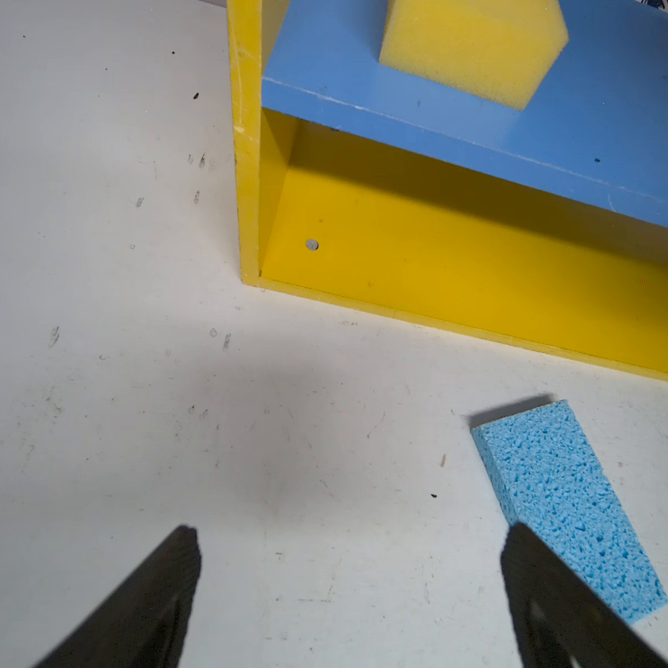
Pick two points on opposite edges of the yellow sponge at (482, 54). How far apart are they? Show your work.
Physical size: about 7.3 cm
Edges: (380, 54), (558, 54)
Size in pixels = 558 - 380 = 178 px
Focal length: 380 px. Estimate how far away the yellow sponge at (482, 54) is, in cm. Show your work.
Distance = focal length * physical size / size in pixels = 380 * 7.3 / 178 = 15.6 cm
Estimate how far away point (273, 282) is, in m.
0.261
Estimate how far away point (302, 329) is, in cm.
26.2
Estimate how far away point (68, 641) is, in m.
0.062
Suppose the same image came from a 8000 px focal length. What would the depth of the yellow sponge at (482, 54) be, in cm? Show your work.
Distance = focal length * physical size / size in pixels = 8000 * 7.3 / 178 = 328.1 cm
